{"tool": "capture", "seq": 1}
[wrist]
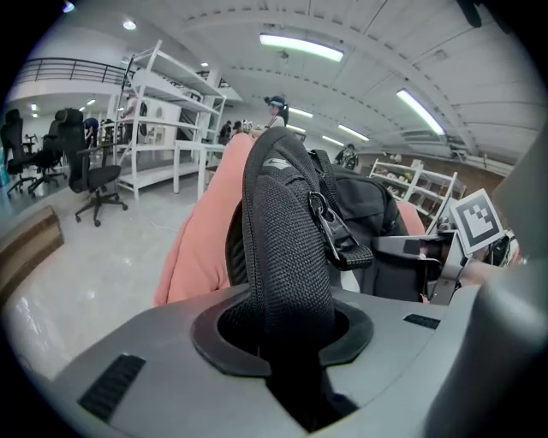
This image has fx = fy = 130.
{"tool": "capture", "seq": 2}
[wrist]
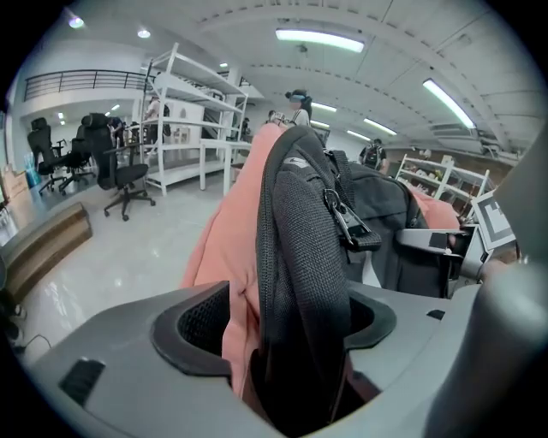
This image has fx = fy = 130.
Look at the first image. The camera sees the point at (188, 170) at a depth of 7 ft.
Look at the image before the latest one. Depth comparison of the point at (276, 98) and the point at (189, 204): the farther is the point at (189, 204).
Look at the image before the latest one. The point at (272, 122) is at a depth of 4 ft.
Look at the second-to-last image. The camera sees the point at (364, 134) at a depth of 13 ft.
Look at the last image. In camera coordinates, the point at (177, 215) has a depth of 4 ft.
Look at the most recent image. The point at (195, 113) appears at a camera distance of 11 ft.
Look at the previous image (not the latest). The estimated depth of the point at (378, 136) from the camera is 11 ft.
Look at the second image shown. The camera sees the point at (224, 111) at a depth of 8 ft.
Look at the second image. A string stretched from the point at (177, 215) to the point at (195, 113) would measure 15 ft.
